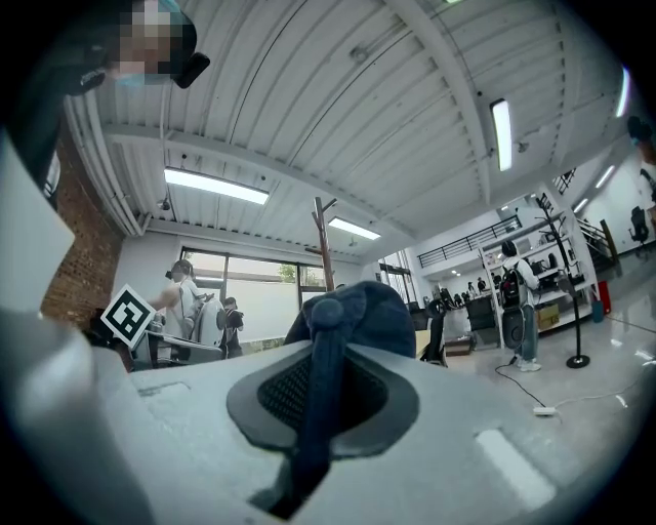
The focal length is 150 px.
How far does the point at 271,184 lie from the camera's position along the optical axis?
1829mm

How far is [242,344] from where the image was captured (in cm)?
257.7

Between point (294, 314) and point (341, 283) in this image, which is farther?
point (341, 283)

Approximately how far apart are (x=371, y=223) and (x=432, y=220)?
153.6 cm

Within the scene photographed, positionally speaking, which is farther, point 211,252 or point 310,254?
point 310,254

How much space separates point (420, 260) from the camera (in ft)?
19.872

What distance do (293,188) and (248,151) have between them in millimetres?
758

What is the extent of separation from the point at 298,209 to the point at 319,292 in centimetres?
227.7

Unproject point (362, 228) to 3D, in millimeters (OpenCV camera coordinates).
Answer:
(570, -612, 2523)

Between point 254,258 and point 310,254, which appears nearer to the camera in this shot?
point 254,258

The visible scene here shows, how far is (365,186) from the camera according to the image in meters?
2.066

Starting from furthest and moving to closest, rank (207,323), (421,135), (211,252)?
(211,252) > (421,135) > (207,323)

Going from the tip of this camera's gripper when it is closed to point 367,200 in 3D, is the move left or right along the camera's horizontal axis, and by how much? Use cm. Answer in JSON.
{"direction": "right", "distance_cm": 64.5}

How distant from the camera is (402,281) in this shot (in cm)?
585.4

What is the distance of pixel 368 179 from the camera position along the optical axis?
195.7cm

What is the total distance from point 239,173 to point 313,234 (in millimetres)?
1891

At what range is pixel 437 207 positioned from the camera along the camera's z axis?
2649mm

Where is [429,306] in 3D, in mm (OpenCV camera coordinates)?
(899, 367, 1203)

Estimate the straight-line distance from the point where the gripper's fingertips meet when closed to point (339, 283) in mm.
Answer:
4044

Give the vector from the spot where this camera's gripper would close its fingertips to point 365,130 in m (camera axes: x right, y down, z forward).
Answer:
(0.389, -1.436, 1.174)

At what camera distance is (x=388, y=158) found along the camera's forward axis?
1.621 m

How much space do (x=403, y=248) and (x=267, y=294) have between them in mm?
3520

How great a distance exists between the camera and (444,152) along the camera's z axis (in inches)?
57.80

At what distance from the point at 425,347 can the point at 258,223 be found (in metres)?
2.952

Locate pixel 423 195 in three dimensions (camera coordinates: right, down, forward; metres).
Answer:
(1.652, -1.201, 2.301)

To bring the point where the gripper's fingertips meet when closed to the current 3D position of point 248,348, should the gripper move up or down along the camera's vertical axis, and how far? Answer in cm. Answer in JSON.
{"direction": "down", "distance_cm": 158.4}

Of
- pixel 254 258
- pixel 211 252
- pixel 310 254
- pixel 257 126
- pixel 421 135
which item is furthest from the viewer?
pixel 310 254
